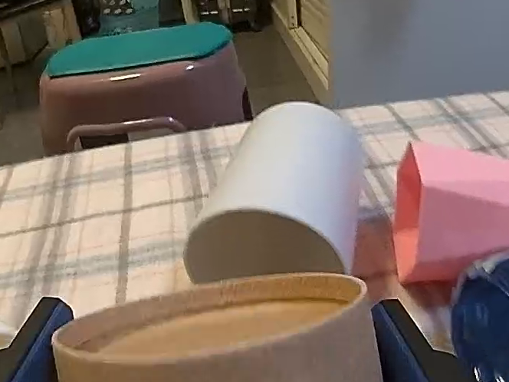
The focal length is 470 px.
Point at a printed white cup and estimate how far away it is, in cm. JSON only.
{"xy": [282, 206], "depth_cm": 17.2}
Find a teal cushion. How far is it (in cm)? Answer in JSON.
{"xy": [175, 44], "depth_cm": 72.8}
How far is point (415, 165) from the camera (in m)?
0.198
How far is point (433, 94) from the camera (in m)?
1.242
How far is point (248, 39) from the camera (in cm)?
219.4
